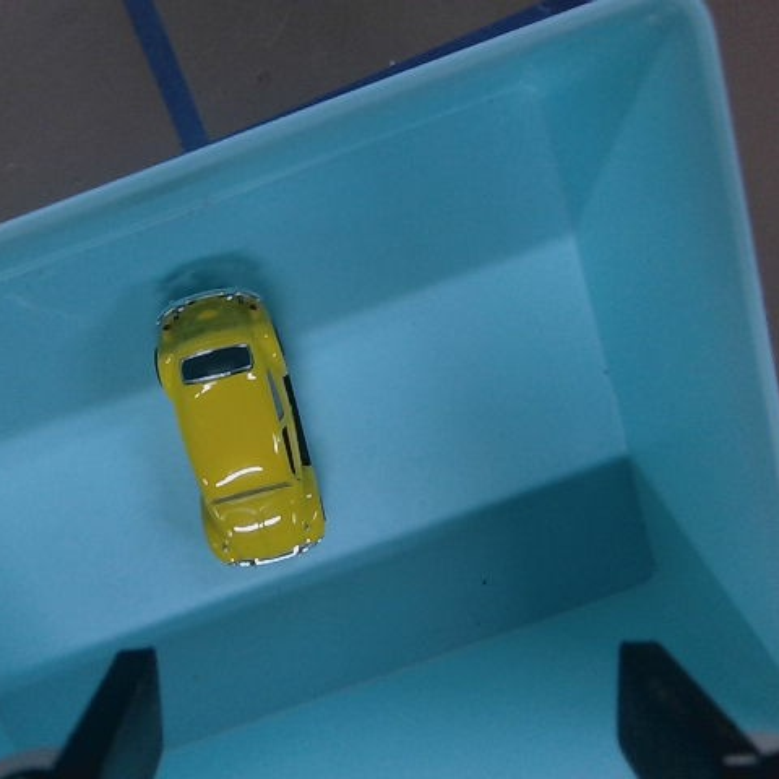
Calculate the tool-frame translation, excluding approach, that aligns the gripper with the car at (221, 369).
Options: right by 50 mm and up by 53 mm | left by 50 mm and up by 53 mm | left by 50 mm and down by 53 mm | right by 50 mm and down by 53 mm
left by 50 mm and up by 53 mm
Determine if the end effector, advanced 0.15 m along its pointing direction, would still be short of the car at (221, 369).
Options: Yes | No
No
